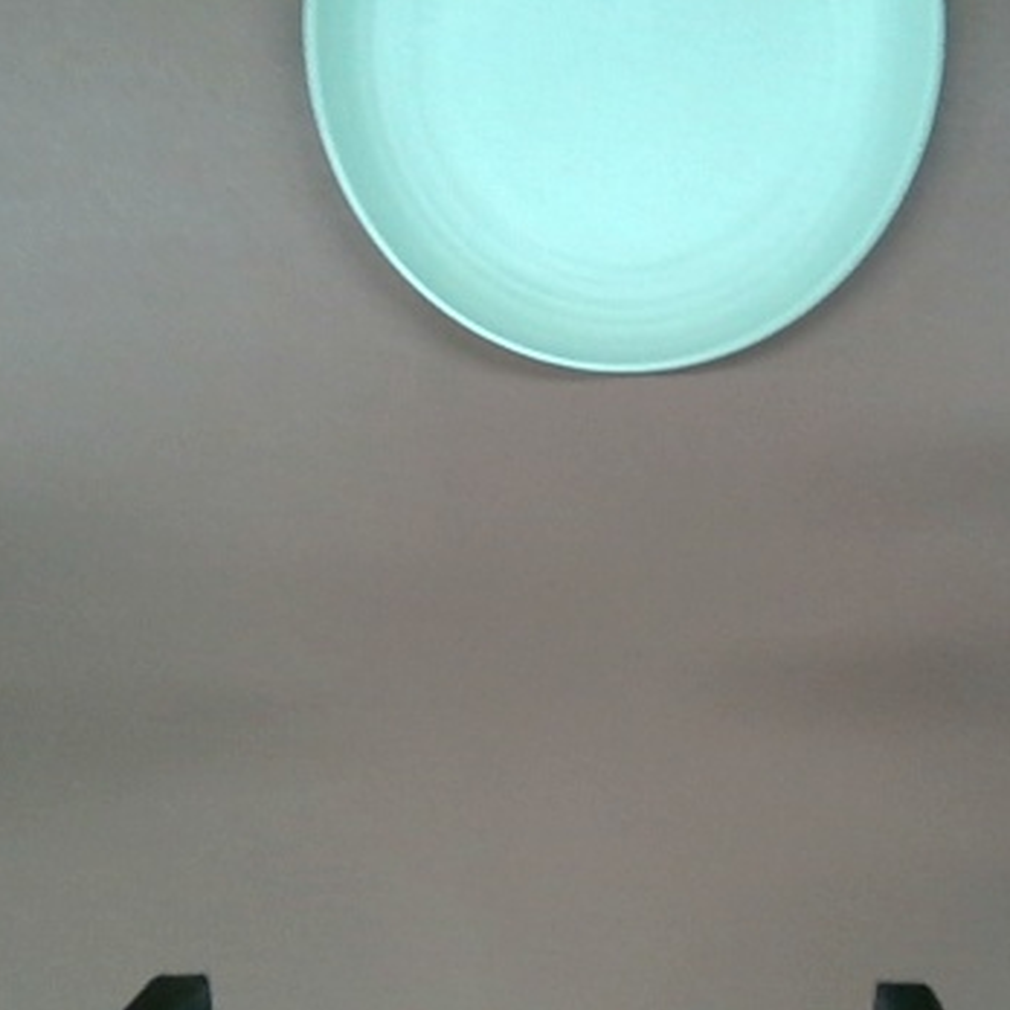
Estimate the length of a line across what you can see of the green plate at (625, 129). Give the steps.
True size: about 21.9 cm
Edges: (323, 134), (927, 134)
Size in the image = 927 - 323 = 604 px
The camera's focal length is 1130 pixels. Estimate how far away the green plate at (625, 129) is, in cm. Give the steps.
Depth = focal length * true size / size in the image = 1130 * 21.9 / 604 = 41.0 cm
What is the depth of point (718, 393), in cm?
45.3
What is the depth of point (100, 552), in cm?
47.9
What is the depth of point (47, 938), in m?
0.531
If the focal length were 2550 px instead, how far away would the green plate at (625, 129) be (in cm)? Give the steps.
Depth = focal length * true size / size in the image = 2550 * 21.9 / 604 = 92.5 cm
